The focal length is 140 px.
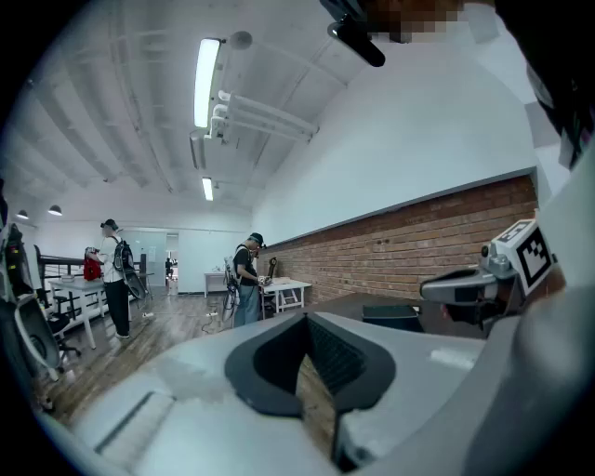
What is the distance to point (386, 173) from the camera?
85.7 cm

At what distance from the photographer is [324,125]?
1.445m

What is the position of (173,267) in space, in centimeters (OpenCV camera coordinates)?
(-395.1, 82.2, 346.9)

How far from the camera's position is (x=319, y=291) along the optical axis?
169.4 centimetres

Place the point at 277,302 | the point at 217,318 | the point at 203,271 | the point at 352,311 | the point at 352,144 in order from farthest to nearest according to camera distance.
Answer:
the point at 203,271, the point at 217,318, the point at 277,302, the point at 352,144, the point at 352,311

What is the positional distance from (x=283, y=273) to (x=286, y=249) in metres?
0.506

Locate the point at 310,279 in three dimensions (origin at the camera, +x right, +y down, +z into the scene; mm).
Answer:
(136, 529, 1887)

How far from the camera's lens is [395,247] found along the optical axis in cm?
93.1

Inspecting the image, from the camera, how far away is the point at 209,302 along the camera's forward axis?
2.990 m

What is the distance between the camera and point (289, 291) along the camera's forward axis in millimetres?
1792

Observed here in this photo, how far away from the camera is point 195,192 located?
12.335 feet

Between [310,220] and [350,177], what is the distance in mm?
693

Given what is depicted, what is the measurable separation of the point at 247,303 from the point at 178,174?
12.342ft

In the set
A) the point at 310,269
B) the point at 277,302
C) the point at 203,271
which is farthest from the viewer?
the point at 203,271

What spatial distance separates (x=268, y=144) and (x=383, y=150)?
80.89 inches

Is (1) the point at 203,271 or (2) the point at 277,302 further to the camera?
(1) the point at 203,271

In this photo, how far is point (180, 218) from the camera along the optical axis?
349.0 cm

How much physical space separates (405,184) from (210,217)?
4764 millimetres

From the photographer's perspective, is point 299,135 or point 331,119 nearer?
point 331,119

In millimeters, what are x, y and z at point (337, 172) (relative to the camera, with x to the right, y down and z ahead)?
(374, -681, 1286)

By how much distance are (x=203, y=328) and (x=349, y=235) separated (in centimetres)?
255.0

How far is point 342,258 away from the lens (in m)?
1.393

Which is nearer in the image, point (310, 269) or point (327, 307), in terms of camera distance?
point (327, 307)
